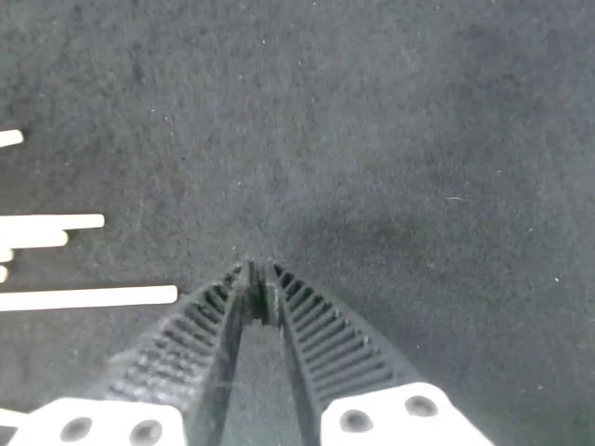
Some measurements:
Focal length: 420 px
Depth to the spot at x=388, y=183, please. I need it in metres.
Roughly 0.16 m.
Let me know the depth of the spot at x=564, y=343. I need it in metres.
I'd say 0.15 m.
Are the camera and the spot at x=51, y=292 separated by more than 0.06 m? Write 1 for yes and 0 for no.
1
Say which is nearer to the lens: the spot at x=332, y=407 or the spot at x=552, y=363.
Going with the spot at x=332, y=407.
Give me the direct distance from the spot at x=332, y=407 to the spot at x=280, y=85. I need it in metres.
Best guess: 0.12 m.
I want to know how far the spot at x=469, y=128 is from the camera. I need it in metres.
It's roughly 0.16 m from the lens.
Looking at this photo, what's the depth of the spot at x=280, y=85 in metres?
0.16 m or so.
